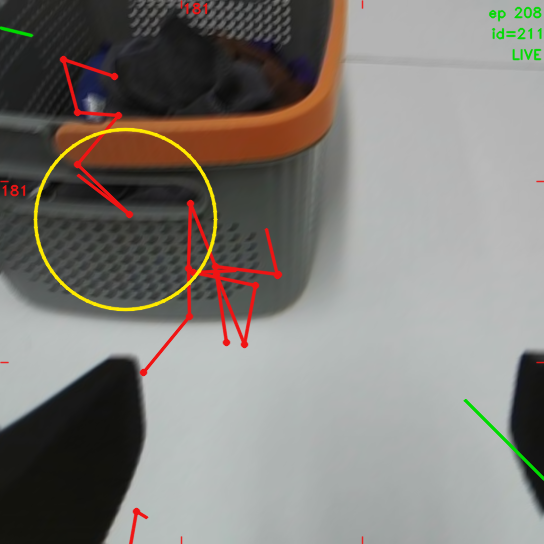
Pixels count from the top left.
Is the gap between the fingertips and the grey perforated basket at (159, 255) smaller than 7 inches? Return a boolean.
False
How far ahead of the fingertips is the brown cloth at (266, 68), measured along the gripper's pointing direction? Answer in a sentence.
To be level with the brown cloth at (266, 68), the gripper must still advance 17.3 inches.
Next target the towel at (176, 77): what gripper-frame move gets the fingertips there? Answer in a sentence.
The gripper-frame move from the fingertips to the towel at (176, 77) is 4.7 inches left, 1.5 inches up and 15.2 inches forward.
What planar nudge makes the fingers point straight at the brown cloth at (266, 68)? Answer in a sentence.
Getting the TCP in line with the brown cloth at (266, 68) takes 1.9 inches left and 1.7 inches up.
